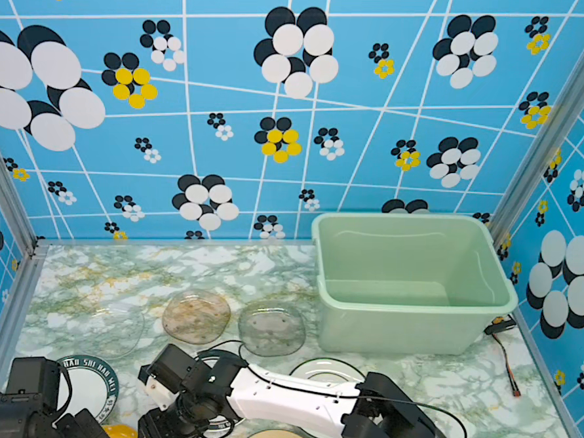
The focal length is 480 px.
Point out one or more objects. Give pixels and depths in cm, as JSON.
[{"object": "small black orange device", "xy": [499, 324], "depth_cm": 105.4}]
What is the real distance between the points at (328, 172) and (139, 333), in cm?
56.4
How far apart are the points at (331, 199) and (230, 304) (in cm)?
36.5
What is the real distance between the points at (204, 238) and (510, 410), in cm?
78.8
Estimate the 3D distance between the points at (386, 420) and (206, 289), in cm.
61.4
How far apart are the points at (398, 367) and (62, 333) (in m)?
0.72
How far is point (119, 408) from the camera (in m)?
0.94
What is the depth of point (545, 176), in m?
1.06
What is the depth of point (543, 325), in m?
1.07
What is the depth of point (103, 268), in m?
1.18
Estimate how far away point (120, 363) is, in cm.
101.3
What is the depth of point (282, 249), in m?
1.22
